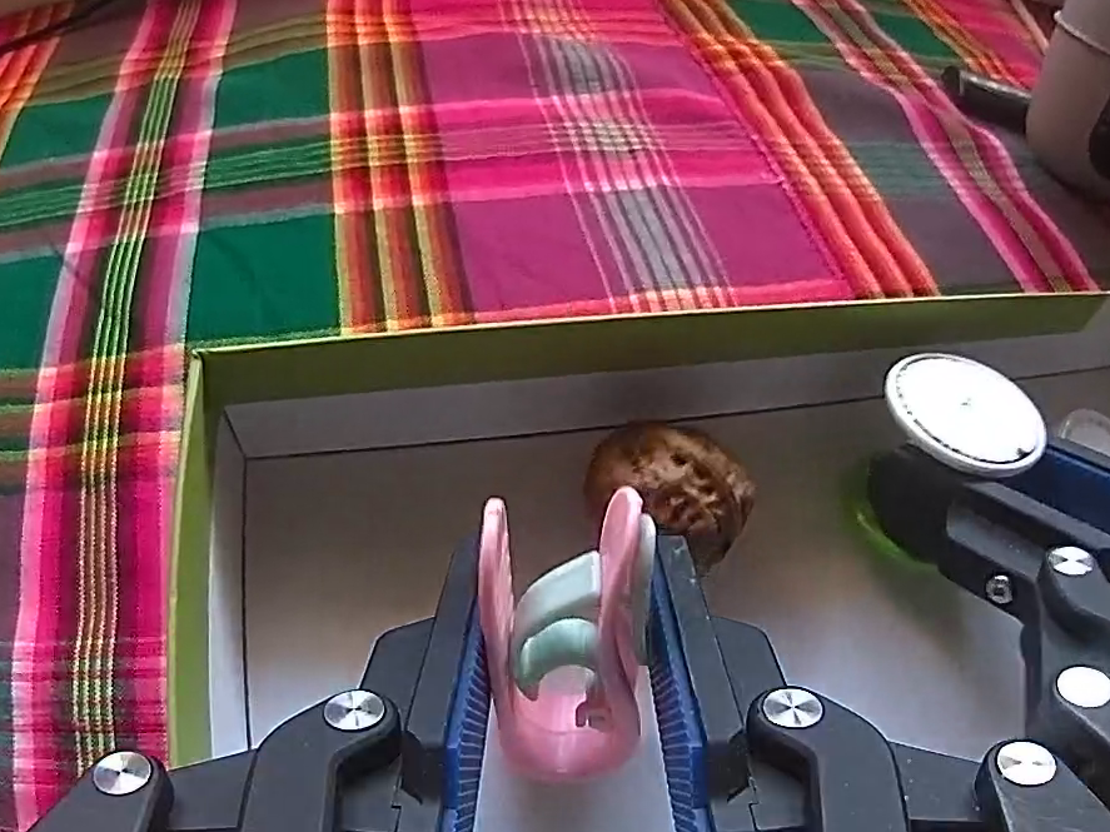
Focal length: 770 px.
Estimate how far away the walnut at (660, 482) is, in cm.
13.8
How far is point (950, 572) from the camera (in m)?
0.116
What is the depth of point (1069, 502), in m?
0.124
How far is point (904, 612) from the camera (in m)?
0.141
